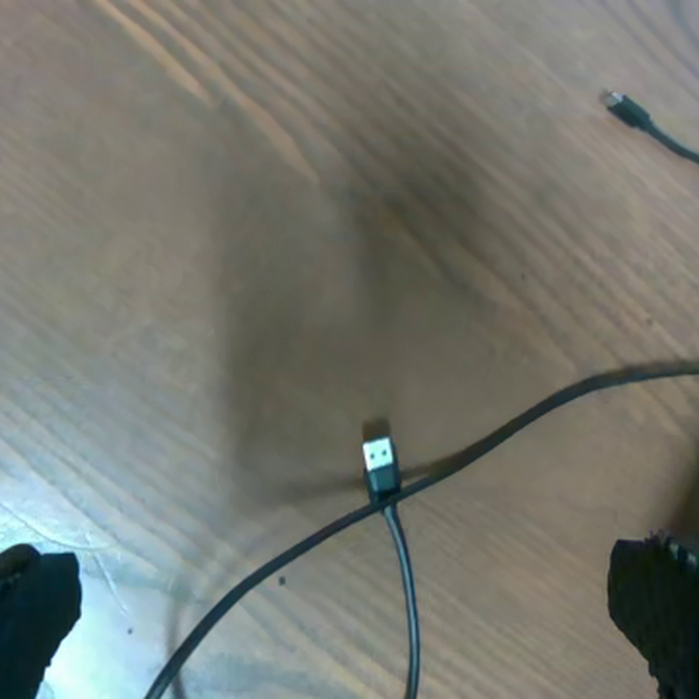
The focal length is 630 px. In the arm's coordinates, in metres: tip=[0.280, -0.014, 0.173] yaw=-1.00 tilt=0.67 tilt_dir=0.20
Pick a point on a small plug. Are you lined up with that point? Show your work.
Small plug: pixel (620, 105)
Where the gripper would land if it went straight down: (221, 497)
Offset right in the image ≈ 0.209 m
Offset up in the image ≈ 0.211 m
Image right, in the arm's axes = (cos(yaw), sin(yaw)) = (cos(-1.00), sin(-1.00)) = (0.540, -0.841)
Image up, in the arm's axes = (-sin(yaw), cos(yaw)) = (0.841, 0.540)
Move = offset right · image right + offset up · image up = 0.209 · (0.540, -0.841) + 0.211 · (0.841, 0.540) = (0.290, -0.062) m
Target = tip + move = (0.280, -0.014) + (0.290, -0.062) = (0.570, -0.076) m
Length of the move = √(0.290² + (-0.062)²) = 0.297 m
Lined up (within 0.02 m)? 0.297 ≥ 0.02, so no
